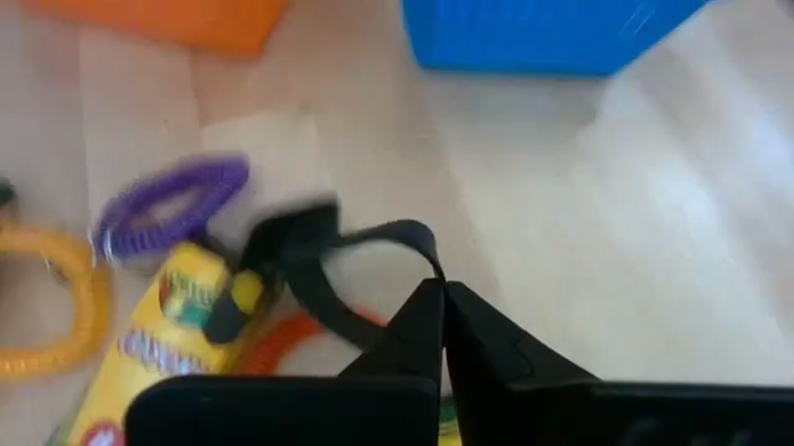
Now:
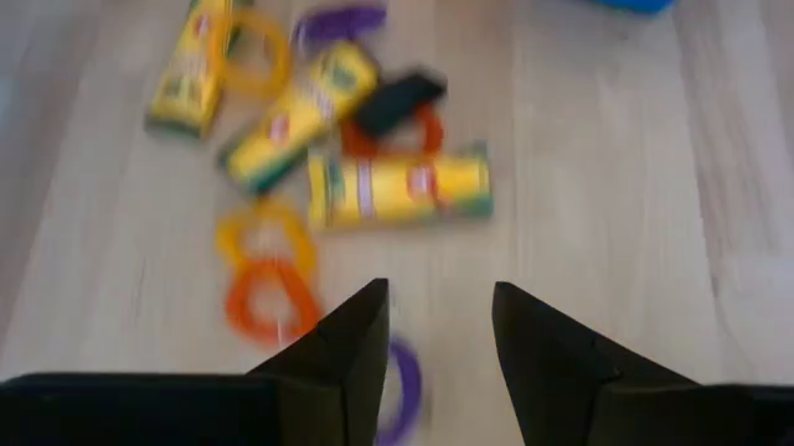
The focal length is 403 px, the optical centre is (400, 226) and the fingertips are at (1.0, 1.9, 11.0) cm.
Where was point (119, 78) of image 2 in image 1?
out of view
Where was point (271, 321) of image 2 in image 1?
out of view
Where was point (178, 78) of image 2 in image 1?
out of view
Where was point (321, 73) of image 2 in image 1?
[163, 310]
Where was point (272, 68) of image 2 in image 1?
[78, 308]
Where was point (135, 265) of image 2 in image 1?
out of view
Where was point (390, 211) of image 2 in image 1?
out of view
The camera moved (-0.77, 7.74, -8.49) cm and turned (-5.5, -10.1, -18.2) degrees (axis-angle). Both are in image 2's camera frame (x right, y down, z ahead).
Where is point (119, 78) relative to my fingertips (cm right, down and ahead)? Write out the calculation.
Match in image 1: out of view, so can't triangulate
Estimated depth ≈ 25.7 cm
Right of the camera ≈ -18.2 cm
Down from the camera ≈ -9.6 cm
Offset = (right, down, depth) - fingertips = (-18.2, -9.6, 25.7) - (1.0, 1.9, 11.0) = (-19.2, -11.5, 14.7) cm
Would the fingertips close on that exact spot? no
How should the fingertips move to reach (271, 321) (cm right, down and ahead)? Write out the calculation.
Match in image 1: out of view, so can't triangulate
Estimated depth ≈ 20.9 cm
Right of the camera = (x - centre x) × depth / focal length = (271 - 400) × 20.9 / 403 = -6.7 cm
Down from the camera = (y - centre y) × depth / focal length = (321 - 226) × 20.9 / 403 = 4.9 cm
Offset = (right, down, depth) - fingertips = (-6.7, 4.9, 20.9) - (1.0, 1.9, 11.0) = (-7.7, 3.0, 9.9) cm
Would the fingertips close on that exact spot? no
